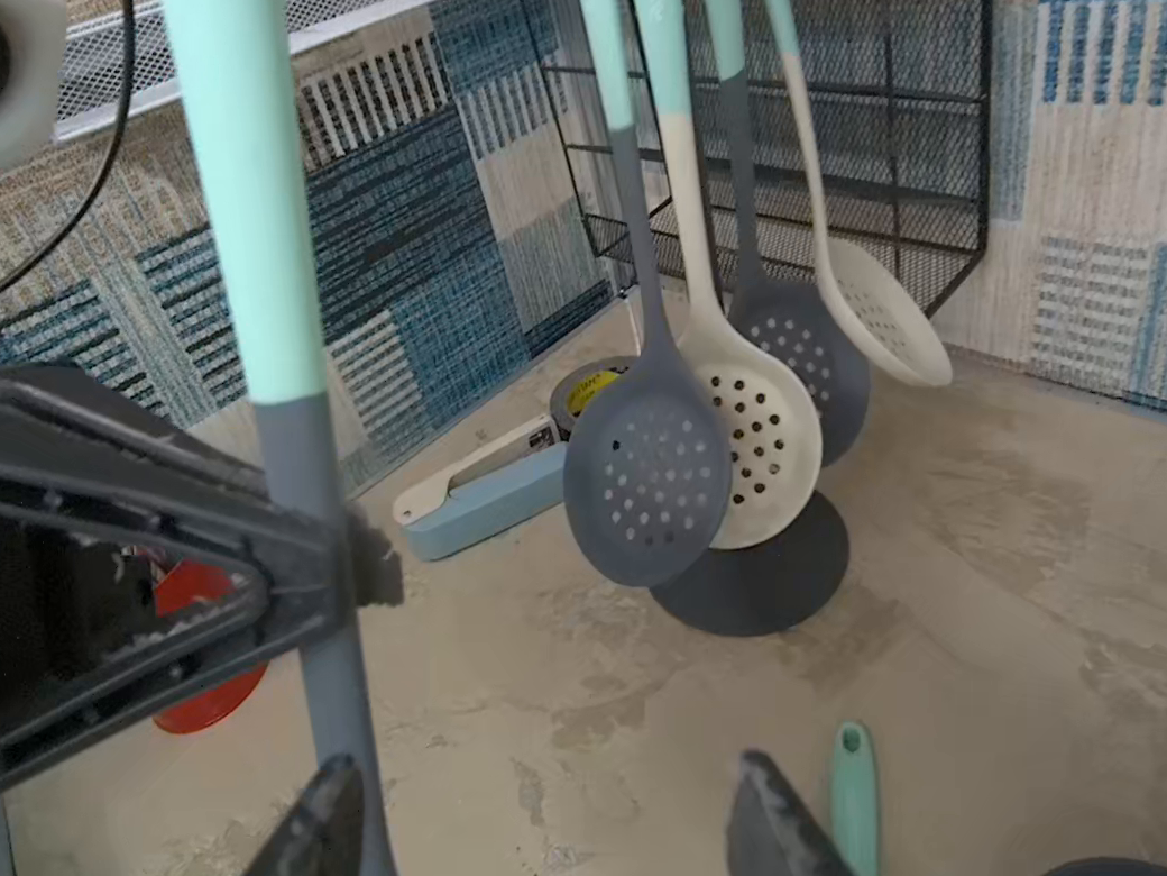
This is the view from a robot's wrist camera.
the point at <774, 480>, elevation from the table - 117 mm
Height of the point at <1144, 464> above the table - 0 mm
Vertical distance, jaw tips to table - 316 mm
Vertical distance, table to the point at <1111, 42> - 222 mm
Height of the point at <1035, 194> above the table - 122 mm
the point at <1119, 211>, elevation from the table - 119 mm
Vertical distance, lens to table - 408 mm
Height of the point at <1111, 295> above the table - 60 mm
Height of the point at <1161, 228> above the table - 111 mm
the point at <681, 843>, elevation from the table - 0 mm
